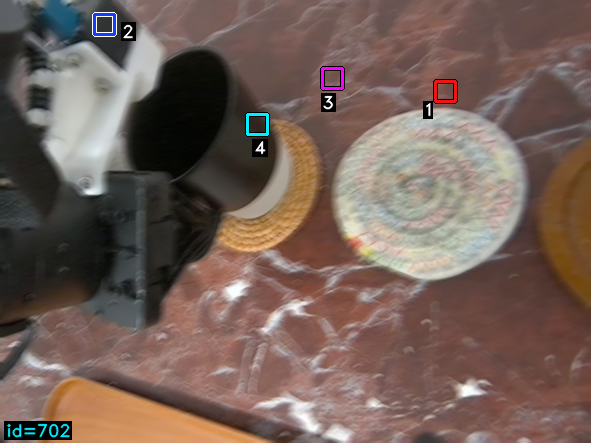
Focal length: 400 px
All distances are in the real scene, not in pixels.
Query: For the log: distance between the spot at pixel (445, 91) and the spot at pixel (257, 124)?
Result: 134 mm
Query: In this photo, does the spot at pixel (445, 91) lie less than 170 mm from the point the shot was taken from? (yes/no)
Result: no
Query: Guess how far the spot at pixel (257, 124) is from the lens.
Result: 250 mm
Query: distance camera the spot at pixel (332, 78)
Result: 340 mm
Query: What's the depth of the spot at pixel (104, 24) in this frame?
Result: 172 mm
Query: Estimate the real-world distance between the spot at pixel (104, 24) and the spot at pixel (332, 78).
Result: 204 mm
